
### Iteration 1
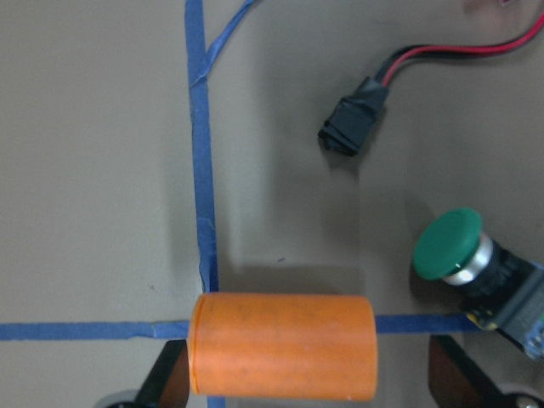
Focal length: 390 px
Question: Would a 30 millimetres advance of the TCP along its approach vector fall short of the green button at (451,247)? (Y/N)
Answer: N

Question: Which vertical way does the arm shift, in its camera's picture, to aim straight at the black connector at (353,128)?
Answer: up

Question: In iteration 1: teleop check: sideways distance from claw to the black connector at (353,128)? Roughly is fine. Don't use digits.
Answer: right: twenty-five millimetres


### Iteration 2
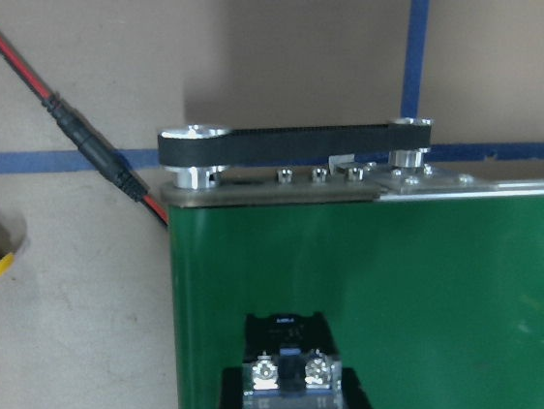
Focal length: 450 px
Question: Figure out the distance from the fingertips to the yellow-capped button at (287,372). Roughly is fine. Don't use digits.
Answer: thirty-one millimetres

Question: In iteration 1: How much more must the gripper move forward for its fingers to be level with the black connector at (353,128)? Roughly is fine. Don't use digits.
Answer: thirty-seven millimetres

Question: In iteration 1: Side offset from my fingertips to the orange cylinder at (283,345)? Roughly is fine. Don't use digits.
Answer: left: nine millimetres

